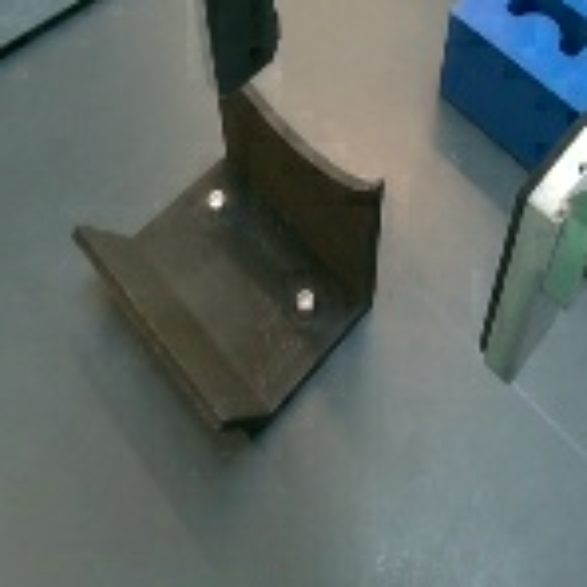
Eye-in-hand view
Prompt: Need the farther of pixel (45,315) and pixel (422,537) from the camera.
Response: Pixel (45,315) is farther.

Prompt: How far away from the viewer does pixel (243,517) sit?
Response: Roughly 29.5 centimeters.

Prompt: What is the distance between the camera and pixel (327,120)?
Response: Roughly 40.8 centimeters.

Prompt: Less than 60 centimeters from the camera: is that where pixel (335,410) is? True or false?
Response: true

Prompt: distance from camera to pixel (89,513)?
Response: It's 30.0 centimeters away.

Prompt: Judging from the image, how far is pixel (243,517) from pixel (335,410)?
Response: 6.1 centimeters

